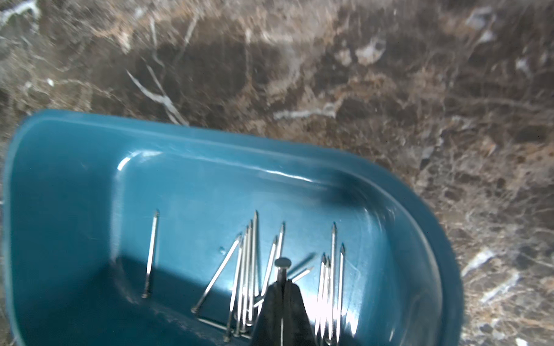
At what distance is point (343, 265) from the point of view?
0.437 feet

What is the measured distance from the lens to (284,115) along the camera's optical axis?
0.467 feet

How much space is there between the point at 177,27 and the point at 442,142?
201 millimetres

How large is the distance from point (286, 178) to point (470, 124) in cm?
10.9

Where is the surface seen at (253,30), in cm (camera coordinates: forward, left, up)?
(14.5, 1.7, 9.3)

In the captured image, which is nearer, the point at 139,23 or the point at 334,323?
the point at 334,323

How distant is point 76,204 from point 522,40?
302mm

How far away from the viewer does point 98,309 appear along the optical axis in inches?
6.80

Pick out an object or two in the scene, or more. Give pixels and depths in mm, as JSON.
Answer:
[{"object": "blue box", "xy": [63, 192], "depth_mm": 154}, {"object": "dozen nails", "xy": [249, 272], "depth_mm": 154}]

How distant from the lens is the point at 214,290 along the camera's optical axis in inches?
6.52

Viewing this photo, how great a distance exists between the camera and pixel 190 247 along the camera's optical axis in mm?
171

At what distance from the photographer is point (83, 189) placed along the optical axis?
0.165 m

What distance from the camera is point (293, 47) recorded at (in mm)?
137

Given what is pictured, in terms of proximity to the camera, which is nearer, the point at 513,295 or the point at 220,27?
the point at 513,295

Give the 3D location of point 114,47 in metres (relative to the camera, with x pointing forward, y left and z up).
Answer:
(0.183, 0.142, 0.103)

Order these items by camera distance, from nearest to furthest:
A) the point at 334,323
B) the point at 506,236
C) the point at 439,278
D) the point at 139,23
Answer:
the point at 439,278 → the point at 506,236 → the point at 334,323 → the point at 139,23

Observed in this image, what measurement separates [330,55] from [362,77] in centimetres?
2.4

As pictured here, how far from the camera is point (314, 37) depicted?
13.3 cm
